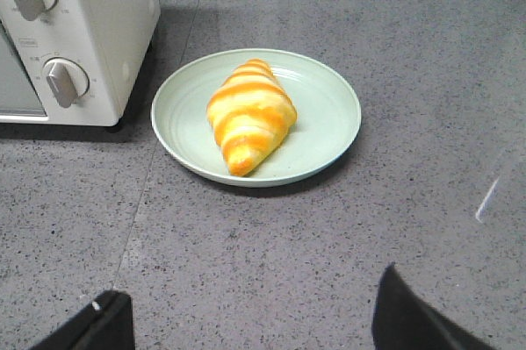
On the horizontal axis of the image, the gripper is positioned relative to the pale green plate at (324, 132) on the left.
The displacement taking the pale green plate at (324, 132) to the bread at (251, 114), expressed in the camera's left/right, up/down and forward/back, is 71 mm left, 9 mm up and 41 mm back.
